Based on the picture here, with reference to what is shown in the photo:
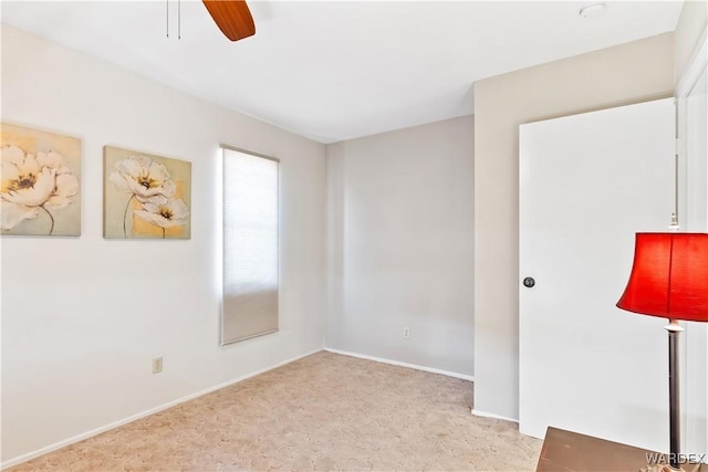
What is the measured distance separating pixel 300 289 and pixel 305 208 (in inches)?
35.3

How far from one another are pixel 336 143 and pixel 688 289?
3688 millimetres

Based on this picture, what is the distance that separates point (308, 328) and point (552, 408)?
2530 millimetres

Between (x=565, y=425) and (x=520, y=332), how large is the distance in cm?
58

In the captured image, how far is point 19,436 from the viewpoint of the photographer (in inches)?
79.6

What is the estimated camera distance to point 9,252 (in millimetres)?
1999

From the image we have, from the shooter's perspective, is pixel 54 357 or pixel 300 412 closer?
pixel 54 357

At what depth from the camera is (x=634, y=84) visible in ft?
6.89

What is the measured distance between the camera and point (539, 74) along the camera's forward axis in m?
2.39

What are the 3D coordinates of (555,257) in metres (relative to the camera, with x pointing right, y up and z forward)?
(1.23, -0.13, 2.23)

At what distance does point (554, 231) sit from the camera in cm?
223

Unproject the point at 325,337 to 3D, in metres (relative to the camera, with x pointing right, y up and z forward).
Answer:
(-0.33, -1.20, 4.30)

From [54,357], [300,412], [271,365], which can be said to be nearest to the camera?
[54,357]

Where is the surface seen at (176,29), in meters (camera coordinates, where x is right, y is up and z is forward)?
(-0.98, 1.15, 2.02)

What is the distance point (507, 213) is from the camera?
250 centimetres

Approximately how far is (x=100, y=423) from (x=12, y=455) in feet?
1.40

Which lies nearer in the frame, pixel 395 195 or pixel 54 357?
pixel 54 357

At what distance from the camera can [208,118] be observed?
120 inches

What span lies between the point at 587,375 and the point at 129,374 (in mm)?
2929

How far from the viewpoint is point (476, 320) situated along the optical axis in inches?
104

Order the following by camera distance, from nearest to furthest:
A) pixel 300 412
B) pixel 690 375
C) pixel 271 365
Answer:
1. pixel 690 375
2. pixel 300 412
3. pixel 271 365

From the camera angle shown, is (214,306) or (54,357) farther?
(214,306)

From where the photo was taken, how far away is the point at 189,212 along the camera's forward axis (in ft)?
9.53
